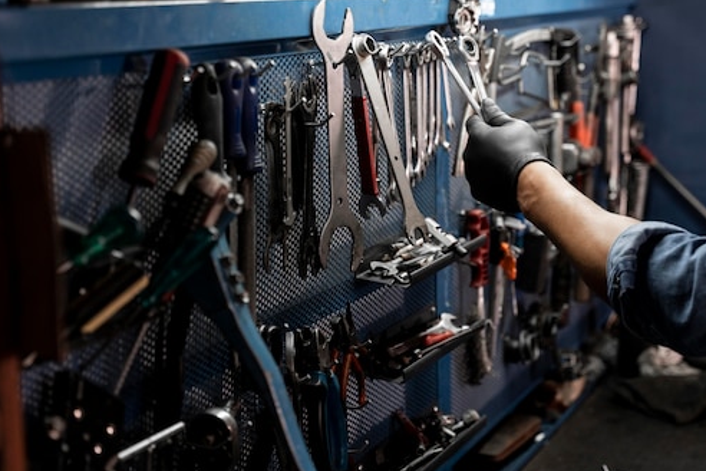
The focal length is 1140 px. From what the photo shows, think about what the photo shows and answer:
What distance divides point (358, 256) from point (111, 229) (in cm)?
91

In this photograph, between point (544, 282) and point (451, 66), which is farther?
point (544, 282)

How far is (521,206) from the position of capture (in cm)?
203

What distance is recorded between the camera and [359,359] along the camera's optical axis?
95.9 inches

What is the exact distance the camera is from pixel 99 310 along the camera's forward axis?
155 cm

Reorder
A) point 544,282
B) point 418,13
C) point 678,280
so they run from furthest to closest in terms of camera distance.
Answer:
point 544,282, point 418,13, point 678,280

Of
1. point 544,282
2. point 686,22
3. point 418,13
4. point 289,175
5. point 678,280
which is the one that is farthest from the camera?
point 686,22

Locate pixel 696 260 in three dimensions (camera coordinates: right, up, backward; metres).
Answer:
(0.48, -0.03, -1.59)

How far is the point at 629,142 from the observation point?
4.38 m

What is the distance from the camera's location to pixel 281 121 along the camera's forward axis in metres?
2.12

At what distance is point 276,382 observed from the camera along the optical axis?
1.76 m

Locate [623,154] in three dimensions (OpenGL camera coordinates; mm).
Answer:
(1023, 307, -4313)

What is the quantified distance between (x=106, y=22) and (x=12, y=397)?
61cm

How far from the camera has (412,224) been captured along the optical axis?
2.55 meters

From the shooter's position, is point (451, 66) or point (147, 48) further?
point (451, 66)

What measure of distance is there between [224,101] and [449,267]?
1.18 meters

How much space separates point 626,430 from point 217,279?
2.04 meters

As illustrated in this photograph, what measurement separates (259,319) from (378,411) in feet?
1.91

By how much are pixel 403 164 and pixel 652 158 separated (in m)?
2.19

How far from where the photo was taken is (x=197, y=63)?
1.87 meters

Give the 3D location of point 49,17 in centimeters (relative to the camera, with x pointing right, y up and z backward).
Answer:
(-40, 29, -151)

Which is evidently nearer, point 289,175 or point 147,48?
point 147,48

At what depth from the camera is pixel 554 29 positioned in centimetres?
347
